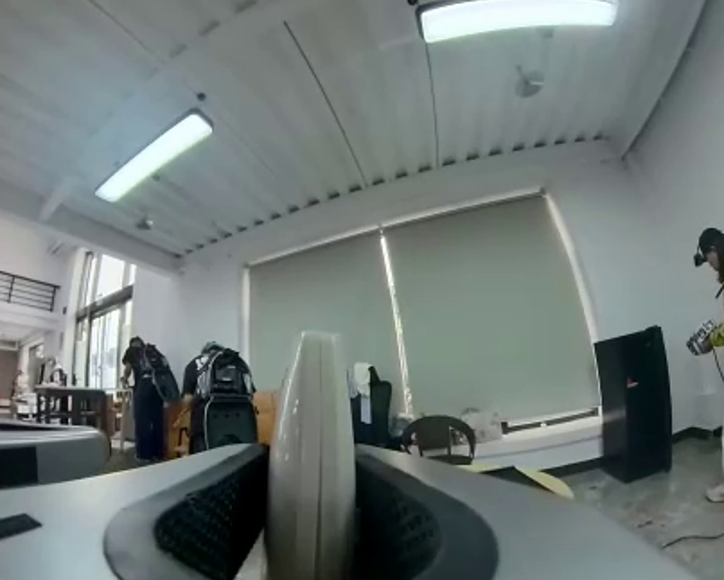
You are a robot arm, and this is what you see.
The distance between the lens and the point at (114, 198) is one hundred seventy-six centimetres.
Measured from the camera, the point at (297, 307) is three hundred thirty-seven centimetres away.
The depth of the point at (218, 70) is one hundred forty-eight centimetres.
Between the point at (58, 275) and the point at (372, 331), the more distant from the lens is the point at (58, 275).
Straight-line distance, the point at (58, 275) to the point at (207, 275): six hundred twenty-six centimetres.
